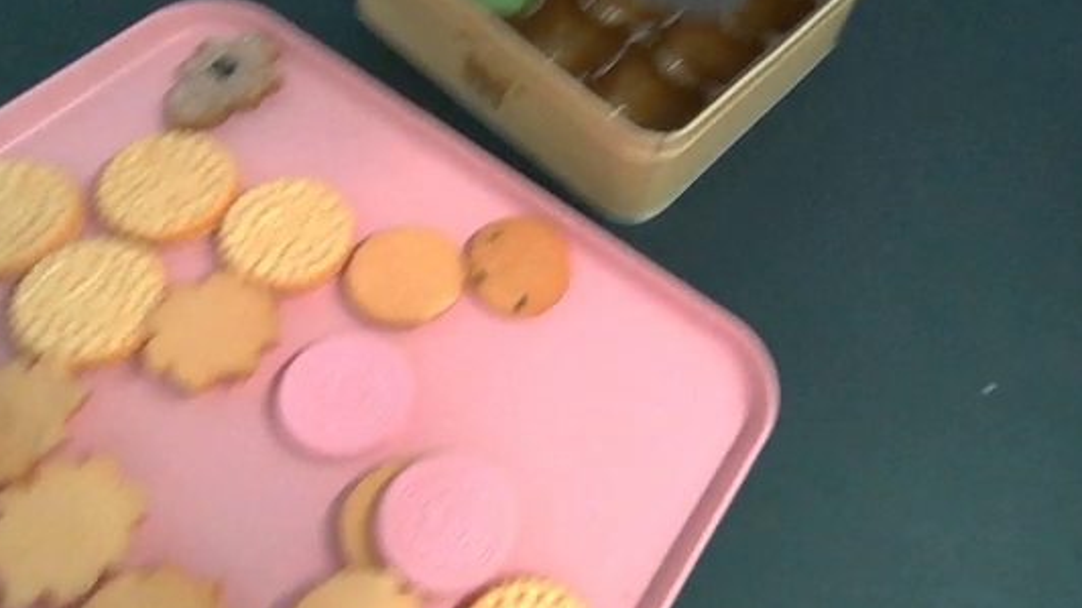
Query: open gripper how much for the orange cookie at (519, 249) (cm)?
Result: approximately 4.0 cm
Query: What's the depth of the orange cookie at (519, 249) in this frame (cm)?
Result: approximately 34.7 cm
Query: From the camera, how far is the swirl cookie at (5, 212) (cm)?
Result: approximately 30.7 cm
Query: Work out how far the pink tray at (611, 395) is from the camera's viewpoint. Report lengths in cm.
Result: approximately 32.9 cm
